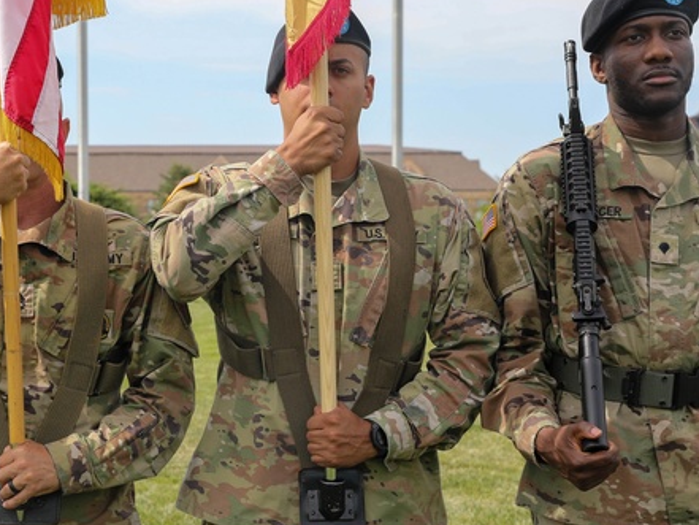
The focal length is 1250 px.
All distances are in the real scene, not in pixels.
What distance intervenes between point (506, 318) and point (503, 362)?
14 cm

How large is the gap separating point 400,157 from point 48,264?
59.3 ft

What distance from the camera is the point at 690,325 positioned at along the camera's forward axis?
391 cm

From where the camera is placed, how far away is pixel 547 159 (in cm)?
406

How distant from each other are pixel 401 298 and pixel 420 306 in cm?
8

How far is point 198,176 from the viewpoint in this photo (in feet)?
12.4

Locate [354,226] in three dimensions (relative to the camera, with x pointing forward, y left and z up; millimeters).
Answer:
(3840, -12, 110)

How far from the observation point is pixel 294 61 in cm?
373

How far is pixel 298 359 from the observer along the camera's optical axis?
3.71 meters

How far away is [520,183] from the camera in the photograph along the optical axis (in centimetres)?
402

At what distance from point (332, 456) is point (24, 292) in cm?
106

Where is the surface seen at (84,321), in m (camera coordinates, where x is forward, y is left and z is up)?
(3.69, 0.79, -0.18)

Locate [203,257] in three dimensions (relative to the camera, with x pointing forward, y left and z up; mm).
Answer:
(3507, 411, 14)

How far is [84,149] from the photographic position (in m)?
22.4

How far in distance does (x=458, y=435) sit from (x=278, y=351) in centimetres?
61

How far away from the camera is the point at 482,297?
12.9ft

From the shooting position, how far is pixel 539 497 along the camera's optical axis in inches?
157

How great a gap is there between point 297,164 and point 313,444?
0.81 m
